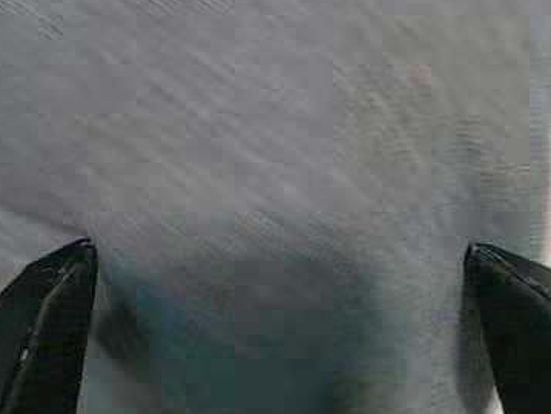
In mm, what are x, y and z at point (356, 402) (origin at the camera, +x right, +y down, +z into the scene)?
(13, 32, 107)

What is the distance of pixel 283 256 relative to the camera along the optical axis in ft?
0.31

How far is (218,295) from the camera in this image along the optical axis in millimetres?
97

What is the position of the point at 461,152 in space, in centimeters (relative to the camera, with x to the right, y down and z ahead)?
(2.9, -0.9, 10.1)

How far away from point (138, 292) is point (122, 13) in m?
0.04

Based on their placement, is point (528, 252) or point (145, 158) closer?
point (145, 158)

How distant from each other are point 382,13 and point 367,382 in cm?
5.9

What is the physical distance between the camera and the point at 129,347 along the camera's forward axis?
0.11m

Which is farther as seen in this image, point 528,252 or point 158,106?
point 528,252

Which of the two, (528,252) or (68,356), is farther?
(528,252)

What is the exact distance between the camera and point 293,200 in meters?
0.09

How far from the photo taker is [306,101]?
90 millimetres

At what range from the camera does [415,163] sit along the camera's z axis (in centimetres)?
9.8

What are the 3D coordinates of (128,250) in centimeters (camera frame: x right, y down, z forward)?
(-2.3, 0.7, 9.6)

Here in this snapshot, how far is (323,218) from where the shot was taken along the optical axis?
93 mm

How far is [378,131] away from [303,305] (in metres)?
0.03

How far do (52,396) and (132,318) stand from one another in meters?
0.02

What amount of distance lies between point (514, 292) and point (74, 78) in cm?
7.2

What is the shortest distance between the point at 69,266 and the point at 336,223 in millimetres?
39

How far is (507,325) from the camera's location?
0.10m

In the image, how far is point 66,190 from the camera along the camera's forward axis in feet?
0.31
